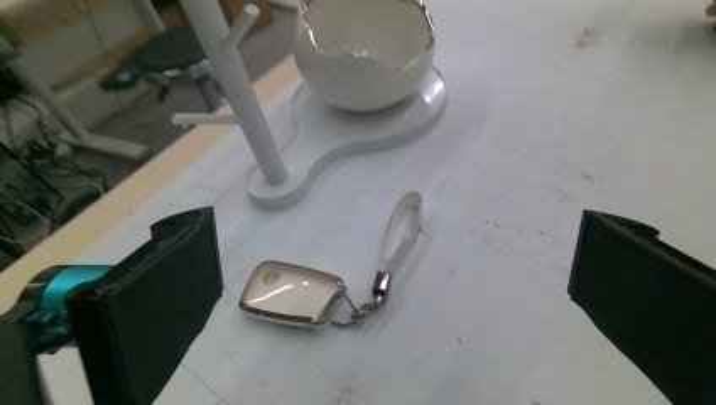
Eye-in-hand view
[INFO] point <282, 159> depth value (m): 0.35
[INFO] the pale strap at pixel <399, 233> distance from the upright post at pixel <228, 83> (m): 0.16
[INFO] camera-to-pale strap at pixel <399, 233> distance (m): 0.28
[INFO] the upright post at pixel <228, 83> camera range (m): 0.25
[INFO] the small silver key fob at pixel <292, 294> depth from viewpoint (m): 0.25
[INFO] point <267, 334> z-depth (m): 0.24
